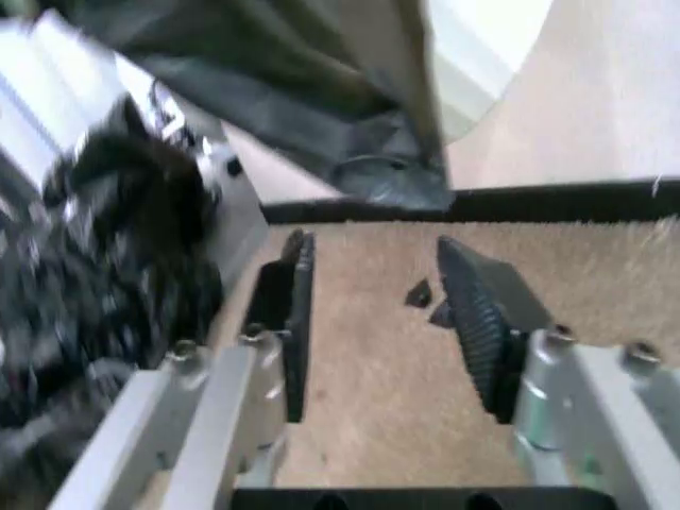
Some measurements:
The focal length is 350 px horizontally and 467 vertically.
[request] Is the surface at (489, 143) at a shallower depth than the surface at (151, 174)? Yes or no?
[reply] yes
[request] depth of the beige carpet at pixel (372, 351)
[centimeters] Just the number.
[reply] 56.4
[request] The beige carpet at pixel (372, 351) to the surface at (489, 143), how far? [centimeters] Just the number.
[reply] 30.4
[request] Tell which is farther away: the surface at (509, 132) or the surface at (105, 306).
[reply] surface at (105, 306)
